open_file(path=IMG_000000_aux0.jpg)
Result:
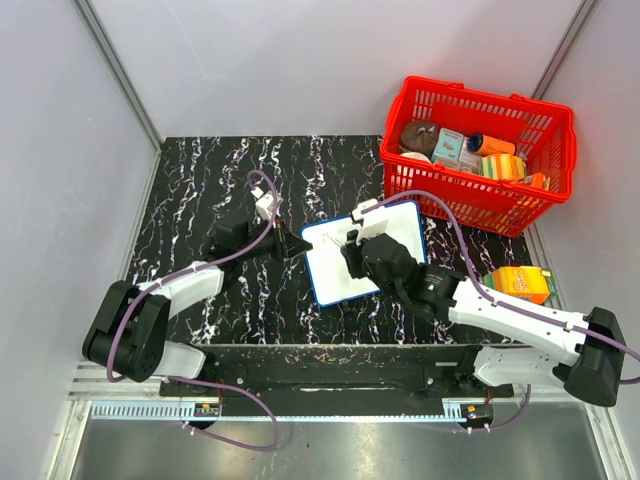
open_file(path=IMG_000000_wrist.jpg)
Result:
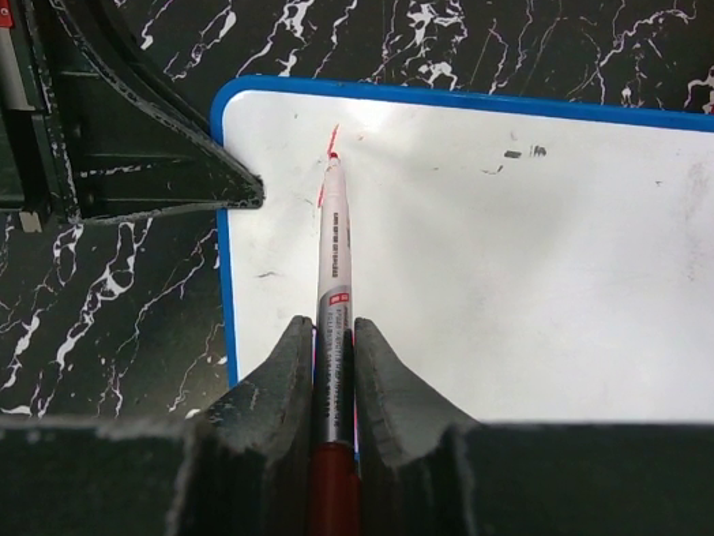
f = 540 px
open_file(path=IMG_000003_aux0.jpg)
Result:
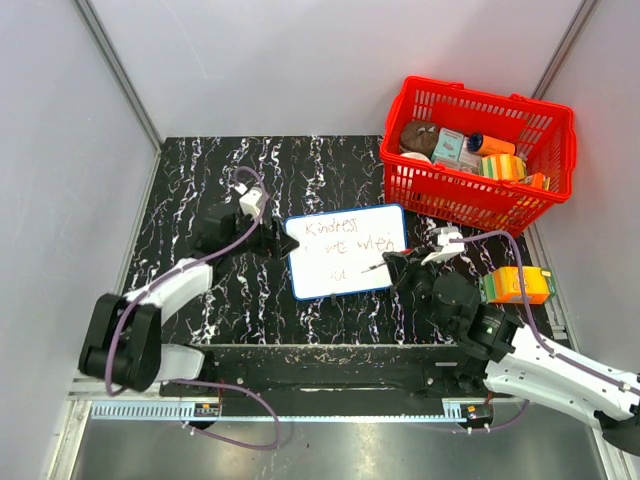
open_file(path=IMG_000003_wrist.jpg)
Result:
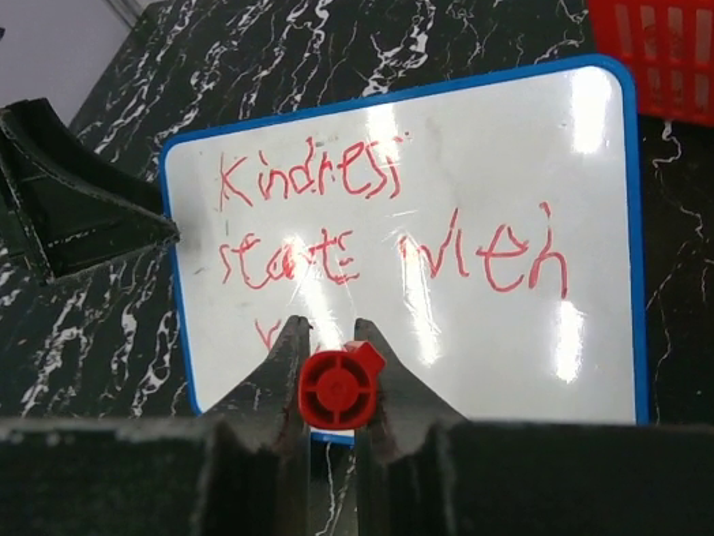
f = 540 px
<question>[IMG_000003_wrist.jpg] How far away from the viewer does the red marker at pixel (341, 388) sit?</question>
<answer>3.7 inches.</answer>
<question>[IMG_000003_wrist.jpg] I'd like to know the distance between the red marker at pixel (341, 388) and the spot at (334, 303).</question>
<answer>9.3 inches.</answer>
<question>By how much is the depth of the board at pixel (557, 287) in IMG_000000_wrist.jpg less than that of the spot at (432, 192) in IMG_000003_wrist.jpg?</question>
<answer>2.2 inches.</answer>
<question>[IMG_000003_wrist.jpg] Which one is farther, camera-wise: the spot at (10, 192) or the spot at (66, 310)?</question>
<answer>The spot at (66, 310).</answer>
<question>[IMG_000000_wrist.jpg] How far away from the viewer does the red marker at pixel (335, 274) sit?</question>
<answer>6.3 inches.</answer>
